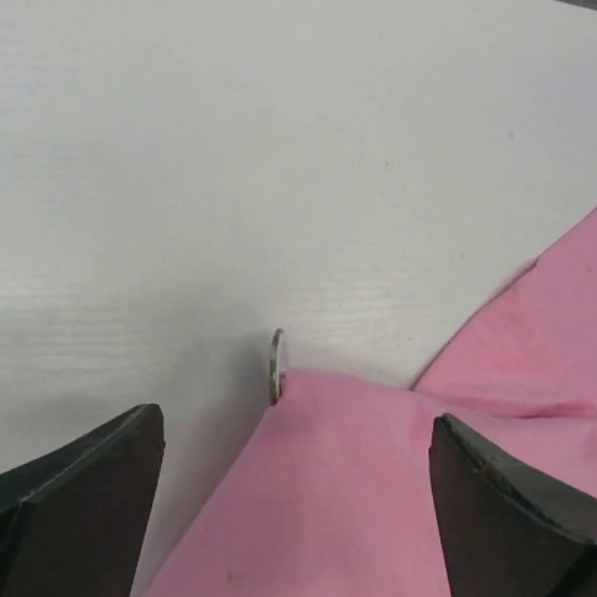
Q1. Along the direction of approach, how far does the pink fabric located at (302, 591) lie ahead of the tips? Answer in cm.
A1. Something like 0.6 centimeters.

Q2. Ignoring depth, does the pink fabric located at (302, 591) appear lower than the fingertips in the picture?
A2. Yes.

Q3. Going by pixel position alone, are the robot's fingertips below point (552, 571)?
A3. No.

